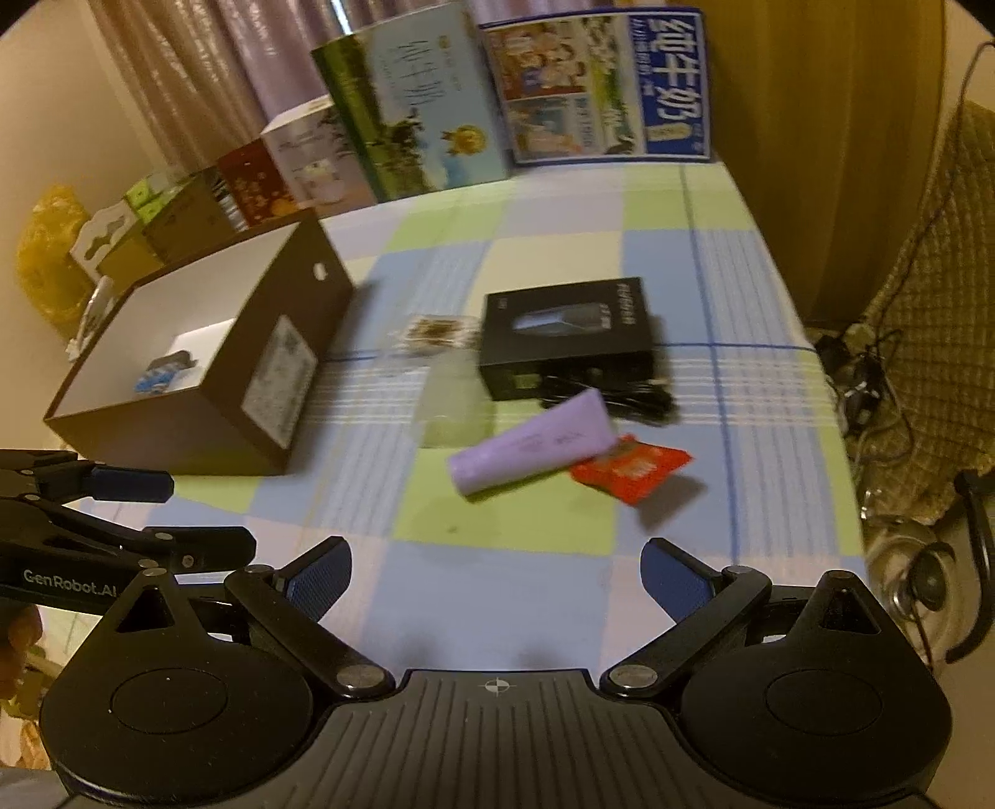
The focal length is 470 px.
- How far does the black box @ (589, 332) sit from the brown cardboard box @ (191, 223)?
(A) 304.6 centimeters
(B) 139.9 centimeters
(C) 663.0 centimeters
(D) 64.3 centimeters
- (B) 139.9 centimeters
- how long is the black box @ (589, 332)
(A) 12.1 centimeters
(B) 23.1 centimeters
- (A) 12.1 centimeters
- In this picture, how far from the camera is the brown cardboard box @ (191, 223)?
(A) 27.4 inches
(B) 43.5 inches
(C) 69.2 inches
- (B) 43.5 inches
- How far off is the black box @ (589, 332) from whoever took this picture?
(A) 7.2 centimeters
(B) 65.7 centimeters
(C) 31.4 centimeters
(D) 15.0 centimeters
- (C) 31.4 centimeters
